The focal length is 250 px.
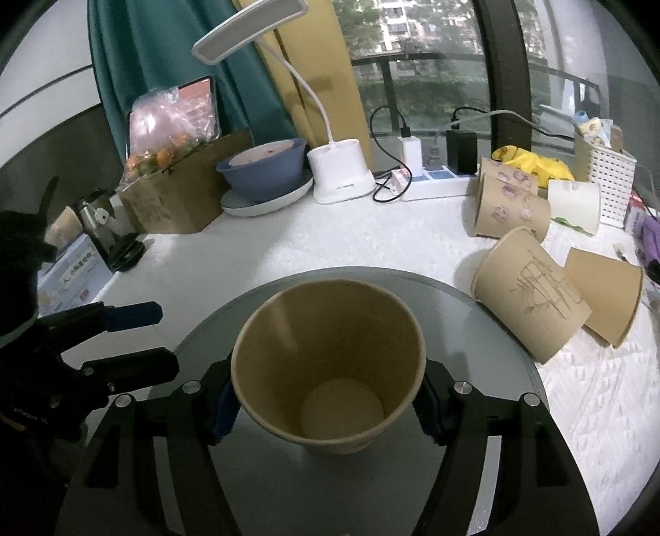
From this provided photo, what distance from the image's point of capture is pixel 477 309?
0.179 metres

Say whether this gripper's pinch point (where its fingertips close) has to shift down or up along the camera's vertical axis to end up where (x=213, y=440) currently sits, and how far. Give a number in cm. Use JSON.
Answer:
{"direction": "down", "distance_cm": 1.8}

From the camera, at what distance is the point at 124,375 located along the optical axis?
0.270ft

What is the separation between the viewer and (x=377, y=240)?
0.291m

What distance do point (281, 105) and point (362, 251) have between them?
0.324m

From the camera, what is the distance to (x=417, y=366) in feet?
0.273

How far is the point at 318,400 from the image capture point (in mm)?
139

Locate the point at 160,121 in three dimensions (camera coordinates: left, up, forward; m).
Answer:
(0.359, 0.318, 0.386)

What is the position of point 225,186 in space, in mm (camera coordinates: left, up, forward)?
(201, 165, 452)

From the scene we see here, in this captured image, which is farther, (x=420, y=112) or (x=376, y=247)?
(x=420, y=112)

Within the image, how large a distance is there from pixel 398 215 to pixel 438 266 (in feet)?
0.379

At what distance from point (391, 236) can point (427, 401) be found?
0.236 metres

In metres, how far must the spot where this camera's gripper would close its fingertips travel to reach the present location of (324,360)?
0.017

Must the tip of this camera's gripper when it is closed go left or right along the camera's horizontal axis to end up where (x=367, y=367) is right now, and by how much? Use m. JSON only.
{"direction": "right", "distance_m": 0.021}

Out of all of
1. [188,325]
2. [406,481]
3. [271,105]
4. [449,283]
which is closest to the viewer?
[406,481]

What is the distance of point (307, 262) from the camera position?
11.14 inches

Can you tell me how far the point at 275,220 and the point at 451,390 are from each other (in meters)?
0.352

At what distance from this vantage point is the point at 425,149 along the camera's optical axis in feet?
1.115

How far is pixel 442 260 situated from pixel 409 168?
6.72 inches

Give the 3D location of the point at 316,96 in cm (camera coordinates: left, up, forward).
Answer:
(1.7, 26.2, 31.9)

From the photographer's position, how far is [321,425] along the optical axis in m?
0.127

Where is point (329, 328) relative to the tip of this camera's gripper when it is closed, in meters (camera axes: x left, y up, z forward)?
(0.000, 0.007, 0.000)

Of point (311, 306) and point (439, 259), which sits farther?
point (439, 259)

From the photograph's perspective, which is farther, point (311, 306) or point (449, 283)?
point (449, 283)

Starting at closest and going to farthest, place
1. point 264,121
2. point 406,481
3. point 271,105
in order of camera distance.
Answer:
point 406,481
point 271,105
point 264,121

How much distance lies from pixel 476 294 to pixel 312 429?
0.482ft

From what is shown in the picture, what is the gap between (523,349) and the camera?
5.45 inches
